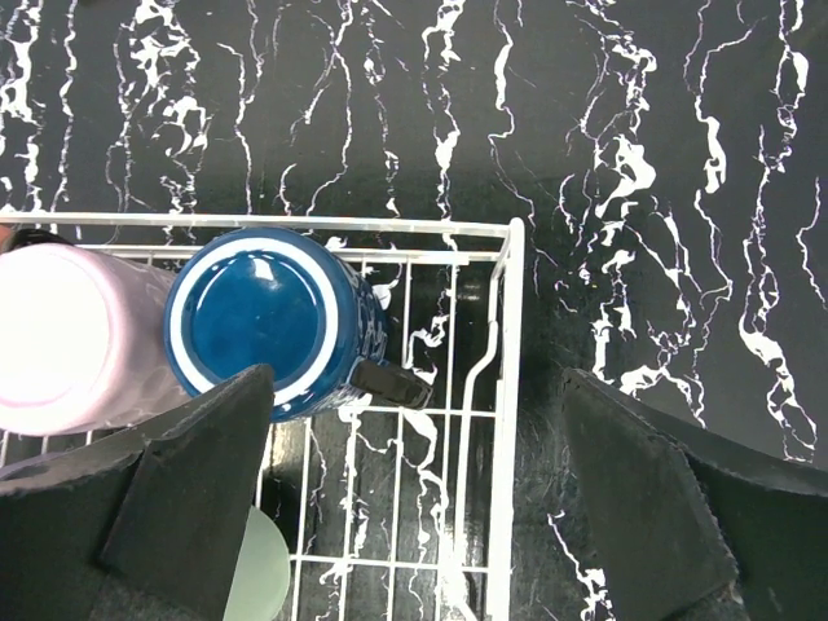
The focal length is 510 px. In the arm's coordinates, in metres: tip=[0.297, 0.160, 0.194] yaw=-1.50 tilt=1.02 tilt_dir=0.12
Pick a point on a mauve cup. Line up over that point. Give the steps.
Mauve cup: at (84, 368)
Going straight down, the gripper lands at: (442, 387)
Offset right in the picture: about -0.143 m
Offset up in the picture: about 0.008 m
Picture right, in the arm's axes = (cos(yaw), sin(yaw)) = (cos(-1.50), sin(-1.50)) = (0.071, -0.997)
Picture up, in the arm's axes = (-sin(yaw), cos(yaw)) = (0.997, 0.071)
Move = offset right * picture right + offset up * picture up = -0.143 * (0.071, -0.997) + 0.008 * (0.997, 0.071) = (-0.002, 0.143) m
New position = tip + move = (0.297, 0.160) + (-0.002, 0.143) = (0.295, 0.303) m
Length of the move = sqrt((-0.002)^2 + 0.143^2) = 0.143 m
Lined up already (within 0.02 m)? 0.143 >= 0.02, so no
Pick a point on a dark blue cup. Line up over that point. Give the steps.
Dark blue cup: at (263, 296)
Going straight down, the gripper lands at: (442, 387)
Offset right in the picture: about -0.069 m
Offset up in the picture: about 0.037 m
Picture right, in the arm's axes = (cos(yaw), sin(yaw)) = (cos(-1.50), sin(-1.50)) = (0.071, -0.997)
Picture up, in the arm's axes = (-sin(yaw), cos(yaw)) = (0.997, 0.071)
Move = offset right * picture right + offset up * picture up = -0.069 * (0.071, -0.997) + 0.037 * (0.997, 0.071) = (0.032, 0.071) m
New position = tip + move = (0.297, 0.160) + (0.032, 0.071) = (0.329, 0.231) m
Length of the move = sqrt(0.032^2 + 0.071^2) = 0.078 m
Lined up already (within 0.02 m)? 0.078 >= 0.02, so no
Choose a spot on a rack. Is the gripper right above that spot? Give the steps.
Rack: at (467, 585)
Going straight down, the gripper lands at: (442, 387)
Offset right in the picture: about 0.012 m
Offset up in the picture: about -0.122 m
Picture right, in the arm's axes = (cos(yaw), sin(yaw)) = (cos(-1.50), sin(-1.50)) = (0.071, -0.997)
Picture up, in the arm's axes = (-sin(yaw), cos(yaw)) = (0.997, 0.071)
Move = offset right * picture right + offset up * picture up = 0.012 * (0.071, -0.997) + (-0.122) * (0.997, 0.071) = (-0.121, -0.021) m
New position = tip + move = (0.297, 0.160) + (-0.121, -0.021) = (0.176, 0.139) m
Length of the move = sqrt((-0.121)^2 + (-0.021)^2) = 0.123 m
Lined up (within 0.02 m)? 0.123 >= 0.02, so no
